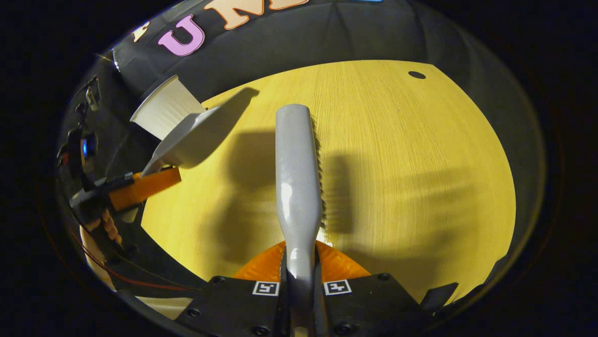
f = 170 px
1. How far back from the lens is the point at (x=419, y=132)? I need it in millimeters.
Close to 193 millimeters.
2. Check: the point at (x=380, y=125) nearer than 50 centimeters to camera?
Yep
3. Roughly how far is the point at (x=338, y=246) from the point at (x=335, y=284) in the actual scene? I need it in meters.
The distance is about 0.101 meters.
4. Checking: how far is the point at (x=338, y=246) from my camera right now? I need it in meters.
I'd say 0.159 meters.
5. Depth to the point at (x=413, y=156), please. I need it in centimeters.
The point at (x=413, y=156) sits about 18.0 centimeters away.
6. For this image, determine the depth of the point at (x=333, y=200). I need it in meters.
About 0.189 meters from the camera.
